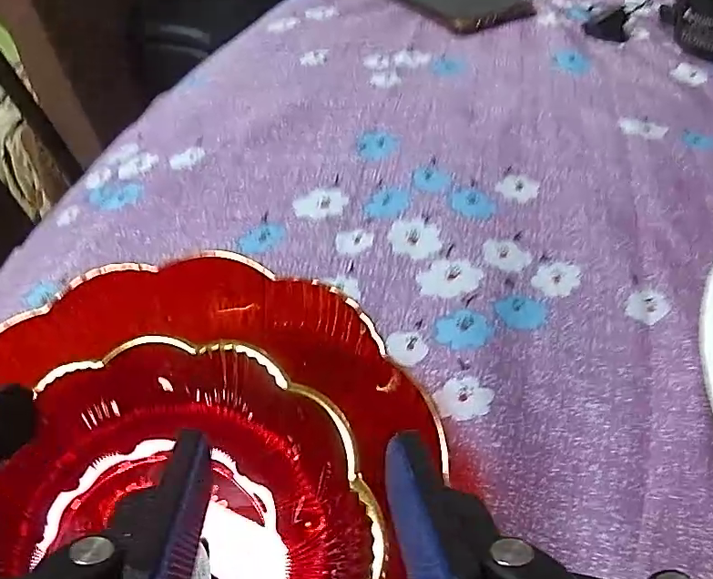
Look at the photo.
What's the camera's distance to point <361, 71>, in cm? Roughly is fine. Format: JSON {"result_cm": 36}
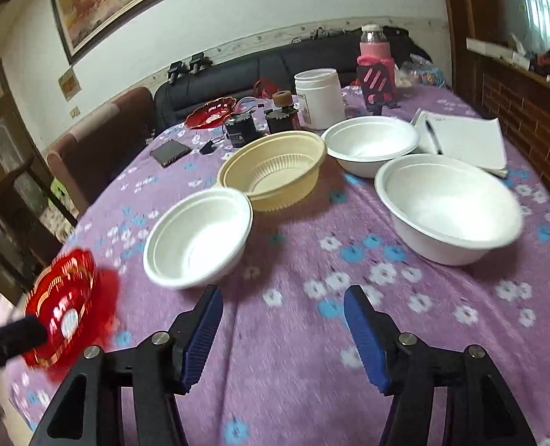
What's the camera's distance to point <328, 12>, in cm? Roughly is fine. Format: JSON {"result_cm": 117}
